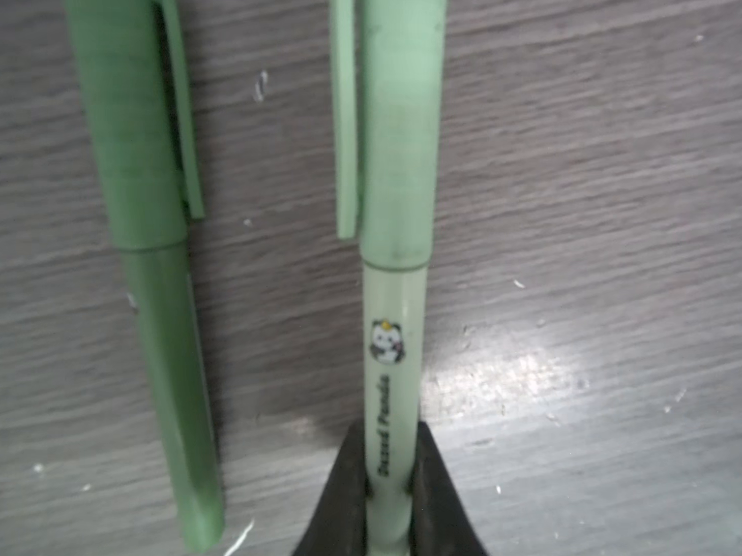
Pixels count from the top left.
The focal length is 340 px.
which way to nudge the arm for the dark green pen located at (165, 338), left or right
Reply in plain English.

It's left for the dark green pen located at (165, 338).

Checking: how far is the dark green pen located at (165, 338) from my camera right now? Round it. Reply in plain English.

The depth is 3 inches.

